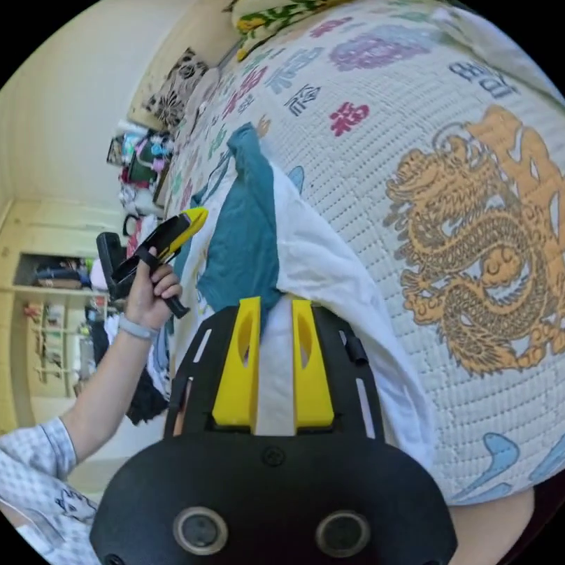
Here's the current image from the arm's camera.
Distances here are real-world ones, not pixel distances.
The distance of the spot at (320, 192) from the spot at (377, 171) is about 5.1 cm.
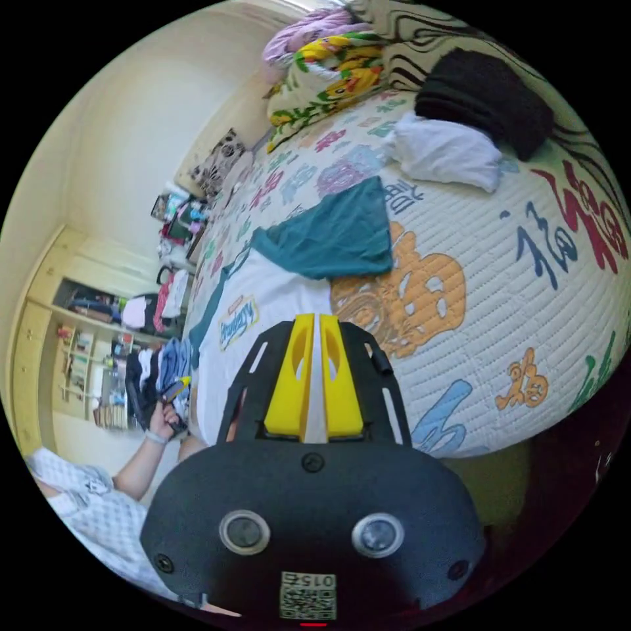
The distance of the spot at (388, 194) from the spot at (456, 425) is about 27.7 cm.
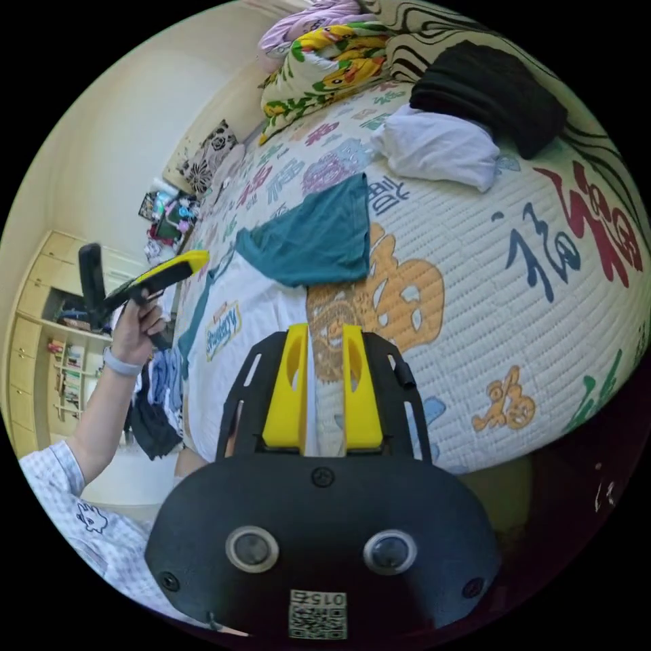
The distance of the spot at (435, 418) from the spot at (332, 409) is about 9.6 cm.
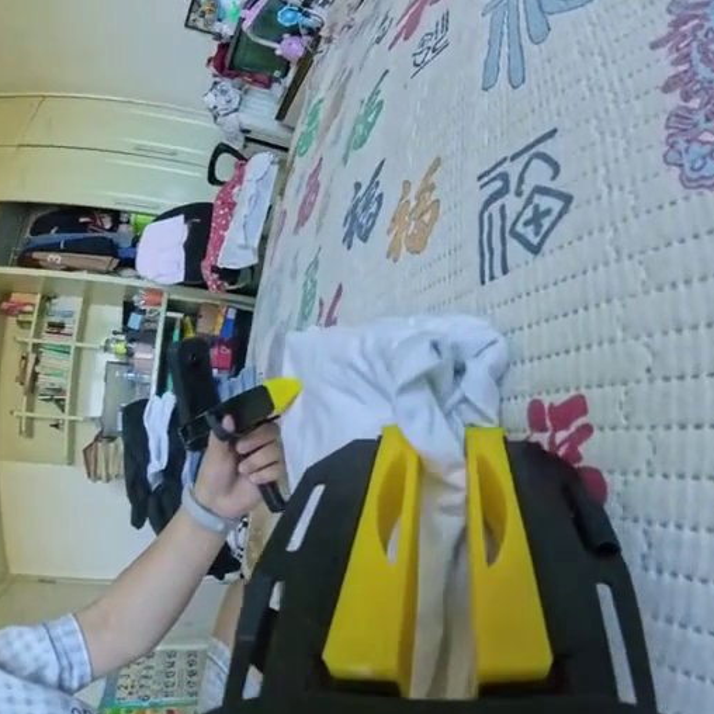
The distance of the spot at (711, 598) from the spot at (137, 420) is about 84.6 cm.
